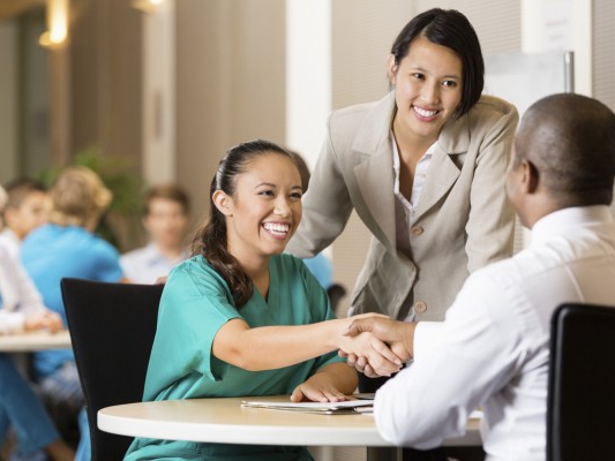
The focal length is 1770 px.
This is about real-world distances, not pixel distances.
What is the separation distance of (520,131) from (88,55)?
13.4 meters

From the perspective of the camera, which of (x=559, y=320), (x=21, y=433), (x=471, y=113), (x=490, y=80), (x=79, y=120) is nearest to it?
(x=559, y=320)

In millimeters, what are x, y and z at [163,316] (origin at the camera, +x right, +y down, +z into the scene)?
(-308, 184, 3779)

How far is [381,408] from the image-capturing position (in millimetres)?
2745

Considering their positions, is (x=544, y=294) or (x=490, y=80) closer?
(x=544, y=294)

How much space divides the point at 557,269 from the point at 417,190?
185 cm

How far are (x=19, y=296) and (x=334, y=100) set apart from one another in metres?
1.59

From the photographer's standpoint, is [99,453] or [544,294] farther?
[99,453]

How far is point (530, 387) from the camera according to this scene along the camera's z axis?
2.67m

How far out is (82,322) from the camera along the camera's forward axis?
4.23m

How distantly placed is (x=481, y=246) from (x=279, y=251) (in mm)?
533

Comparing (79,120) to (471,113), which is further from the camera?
(79,120)

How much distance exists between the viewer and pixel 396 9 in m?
6.74

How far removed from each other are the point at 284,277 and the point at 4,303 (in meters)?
3.48

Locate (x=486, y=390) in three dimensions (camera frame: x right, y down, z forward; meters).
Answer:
(0.27, 0.24, 2.66)

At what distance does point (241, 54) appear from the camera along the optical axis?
11570mm

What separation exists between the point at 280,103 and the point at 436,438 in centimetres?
779

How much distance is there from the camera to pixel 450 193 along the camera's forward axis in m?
4.40

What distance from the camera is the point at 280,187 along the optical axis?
155 inches

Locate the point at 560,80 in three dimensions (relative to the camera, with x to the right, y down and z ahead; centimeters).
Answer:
(78, -46, 541)

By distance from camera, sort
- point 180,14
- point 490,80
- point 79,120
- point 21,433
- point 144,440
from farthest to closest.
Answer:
point 79,120 → point 180,14 → point 21,433 → point 490,80 → point 144,440

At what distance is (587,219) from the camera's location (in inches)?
110

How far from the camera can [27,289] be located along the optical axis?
7.66m
